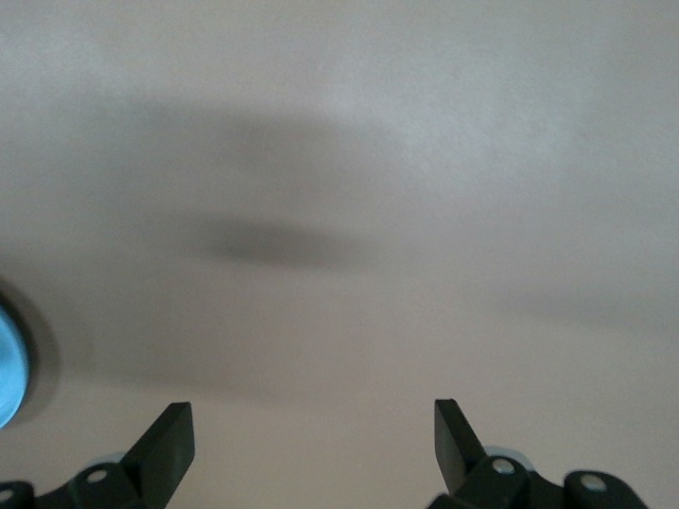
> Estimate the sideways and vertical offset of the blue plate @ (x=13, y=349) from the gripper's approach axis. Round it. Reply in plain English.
The sideways and vertical offset from the gripper's axis to the blue plate @ (x=13, y=349) is 32 centimeters left and 6 centimeters down.
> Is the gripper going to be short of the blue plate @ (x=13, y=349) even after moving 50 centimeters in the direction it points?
no
